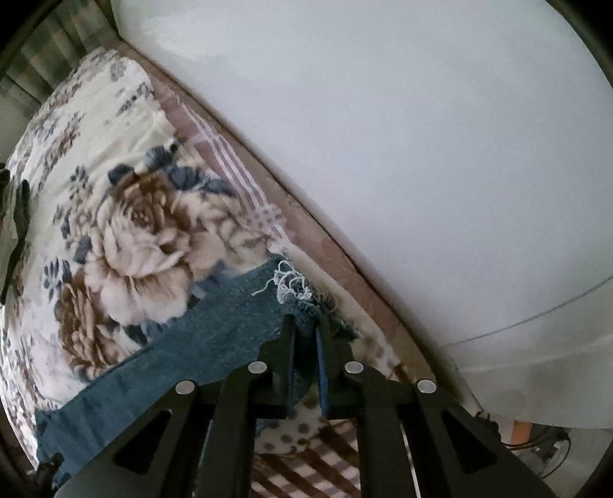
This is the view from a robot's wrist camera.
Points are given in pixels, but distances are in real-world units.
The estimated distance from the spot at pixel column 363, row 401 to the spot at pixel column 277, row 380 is 3 cm.
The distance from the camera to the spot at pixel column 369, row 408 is 6 cm.
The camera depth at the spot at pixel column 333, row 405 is 6 cm.
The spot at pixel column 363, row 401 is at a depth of 6 cm.
